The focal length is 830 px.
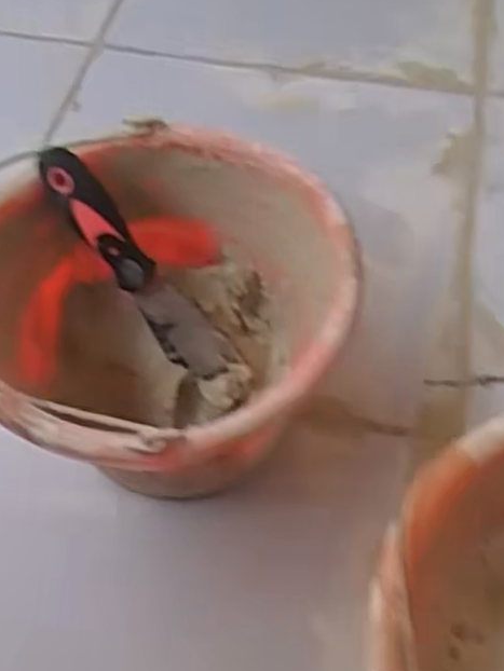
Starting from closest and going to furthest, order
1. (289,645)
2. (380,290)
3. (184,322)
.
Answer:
(289,645) → (184,322) → (380,290)

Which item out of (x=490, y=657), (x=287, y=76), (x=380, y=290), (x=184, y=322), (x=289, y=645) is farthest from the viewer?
(x=287, y=76)

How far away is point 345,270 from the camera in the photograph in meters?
0.488

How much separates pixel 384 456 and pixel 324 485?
0.051 metres

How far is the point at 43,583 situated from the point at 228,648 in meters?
0.128

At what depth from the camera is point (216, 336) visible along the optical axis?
0.583m

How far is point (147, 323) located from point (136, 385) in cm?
4.9

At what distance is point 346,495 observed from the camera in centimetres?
57.5

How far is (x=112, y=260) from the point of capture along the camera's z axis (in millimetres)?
558

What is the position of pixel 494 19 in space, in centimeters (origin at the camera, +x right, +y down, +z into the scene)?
(26.4, -34.2, 88.7)

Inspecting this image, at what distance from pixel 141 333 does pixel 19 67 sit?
414 millimetres

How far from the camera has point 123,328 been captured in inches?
23.19

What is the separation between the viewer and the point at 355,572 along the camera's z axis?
540 mm

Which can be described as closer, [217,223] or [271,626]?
[271,626]

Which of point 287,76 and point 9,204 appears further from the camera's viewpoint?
point 287,76

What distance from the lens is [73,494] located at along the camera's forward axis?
575mm

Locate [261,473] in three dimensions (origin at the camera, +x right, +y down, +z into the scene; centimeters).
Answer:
(0.7, 9.7, 58.3)

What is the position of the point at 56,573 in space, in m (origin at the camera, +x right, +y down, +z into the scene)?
(-0.127, 0.156, 0.548)

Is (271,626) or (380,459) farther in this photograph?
(380,459)

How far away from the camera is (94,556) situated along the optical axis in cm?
55.0

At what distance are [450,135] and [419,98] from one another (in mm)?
63

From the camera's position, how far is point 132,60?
0.862 meters

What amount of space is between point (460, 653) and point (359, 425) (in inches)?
8.07
